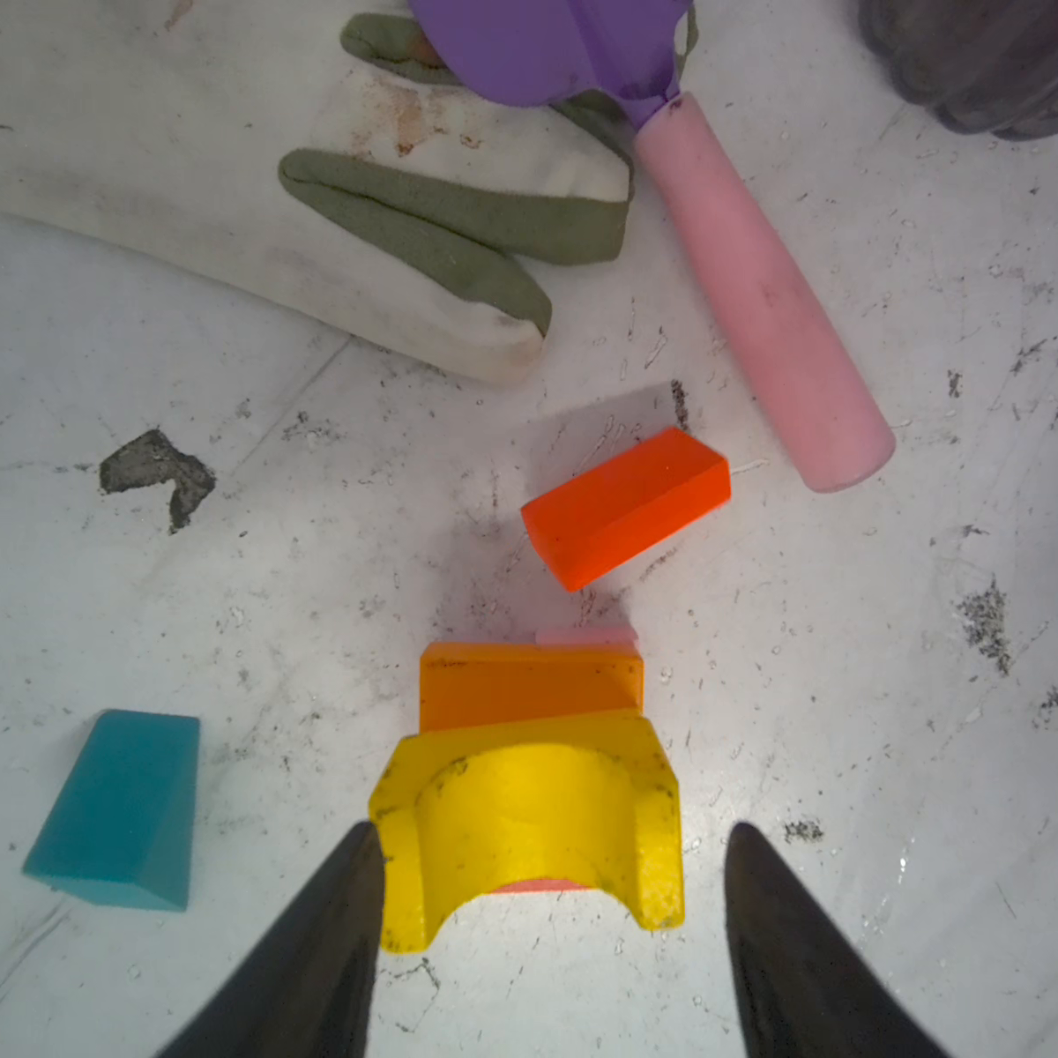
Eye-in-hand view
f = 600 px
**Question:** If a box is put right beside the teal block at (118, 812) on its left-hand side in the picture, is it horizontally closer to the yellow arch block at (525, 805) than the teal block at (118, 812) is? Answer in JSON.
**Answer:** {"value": "no"}

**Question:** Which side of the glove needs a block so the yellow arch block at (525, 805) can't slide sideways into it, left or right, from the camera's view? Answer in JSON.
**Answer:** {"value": "right"}

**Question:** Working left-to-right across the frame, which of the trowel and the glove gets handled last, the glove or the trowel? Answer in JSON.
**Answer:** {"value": "the trowel"}

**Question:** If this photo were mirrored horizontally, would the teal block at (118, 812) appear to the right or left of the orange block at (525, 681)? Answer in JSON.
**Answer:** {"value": "right"}

